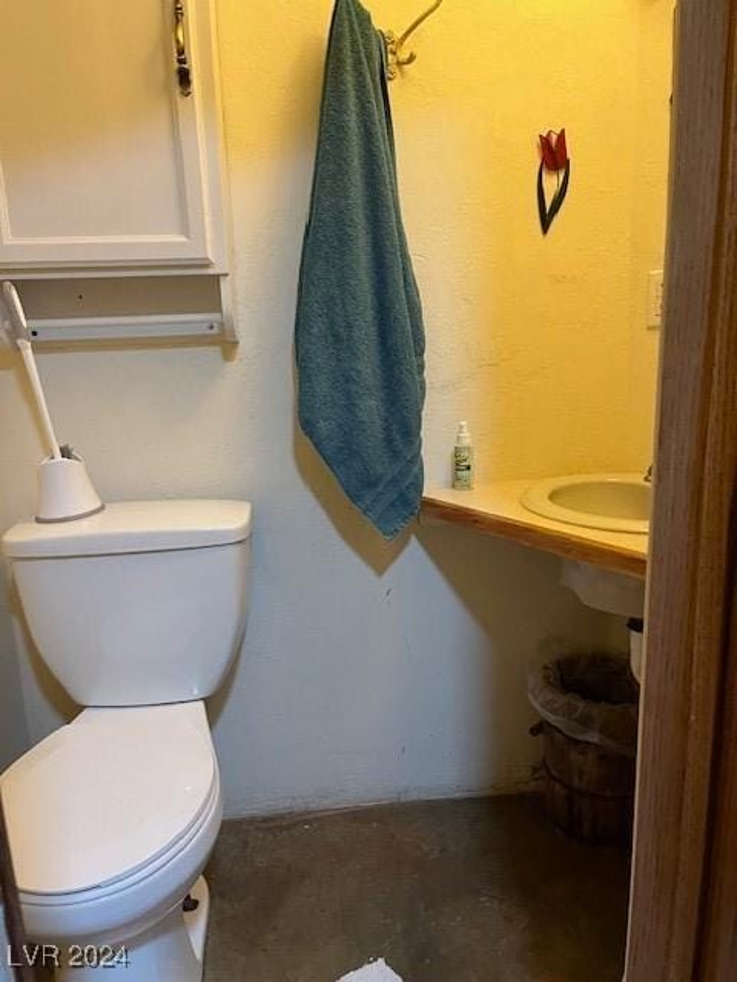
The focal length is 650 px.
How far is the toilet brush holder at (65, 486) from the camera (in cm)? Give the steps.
Edge pixels: (37, 503), (103, 503)
Actual size ~ 13.1 cm
Apparent size = 103 - 37 = 66 px
Distance = focal length * actual size / apparent size = 650 * 13.1 / 66 = 129.0 cm
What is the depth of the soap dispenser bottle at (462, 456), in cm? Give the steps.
Edge pixels: (462, 422), (462, 490)
Actual size ~ 15.8 cm
Apparent size = 490 - 422 = 68 px
Distance = focal length * actual size / apparent size = 650 * 15.8 / 68 = 151.0 cm
